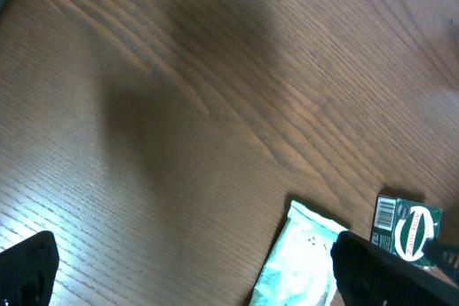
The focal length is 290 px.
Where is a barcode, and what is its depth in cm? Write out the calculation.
Position in the image: (386, 204)
Endpoints: (382, 228), (387, 199)
Size in pixels = √((387 − 382)² + (228 − 199)²) = 29 px
True size ≈ 3.0 cm
Depth = focal length × true size ÷ size in pixels = 290 × 3.0 ÷ 29 = 30.0 cm
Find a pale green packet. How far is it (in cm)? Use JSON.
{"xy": [297, 280], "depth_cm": 24.0}
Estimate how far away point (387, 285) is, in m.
0.07
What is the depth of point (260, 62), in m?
0.26
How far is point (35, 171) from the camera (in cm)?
21.0
